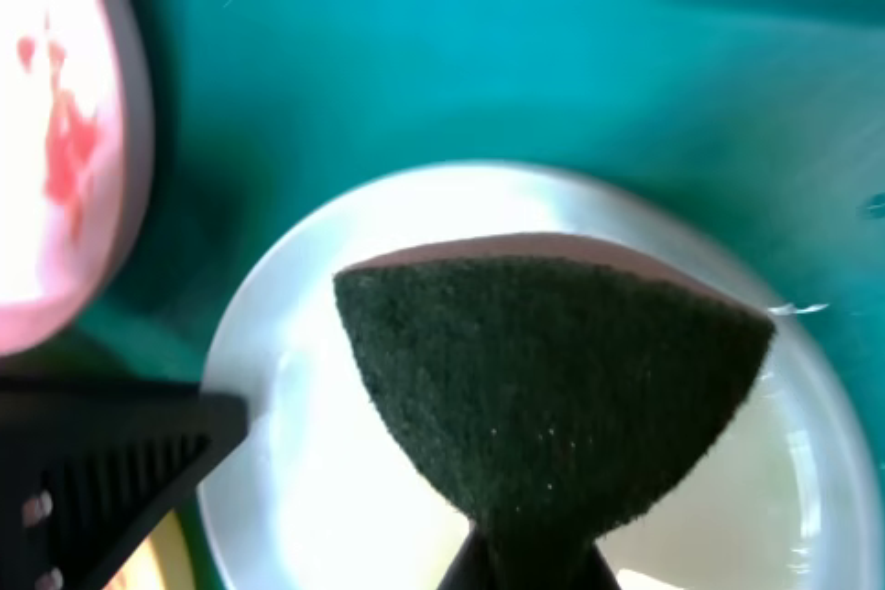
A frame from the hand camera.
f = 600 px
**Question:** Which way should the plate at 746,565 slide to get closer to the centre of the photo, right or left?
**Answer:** left

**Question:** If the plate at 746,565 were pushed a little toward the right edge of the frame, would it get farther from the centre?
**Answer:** yes

